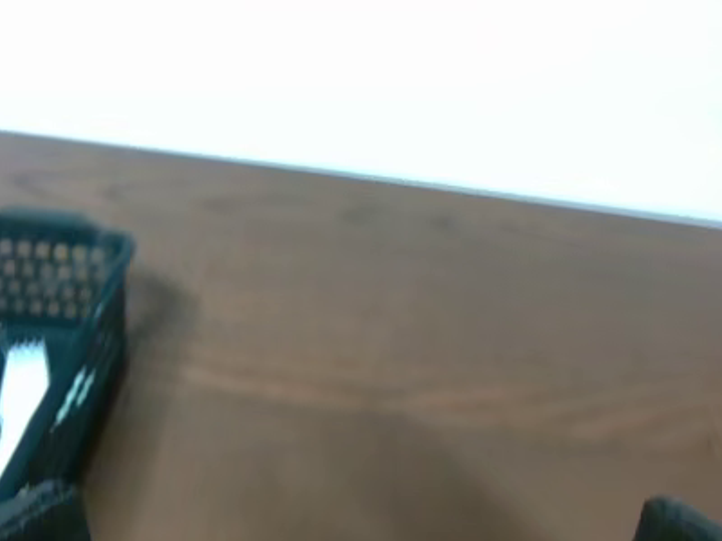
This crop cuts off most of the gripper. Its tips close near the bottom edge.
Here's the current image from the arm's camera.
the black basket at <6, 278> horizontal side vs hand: left
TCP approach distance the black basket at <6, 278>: 0.300 m
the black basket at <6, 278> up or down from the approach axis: down
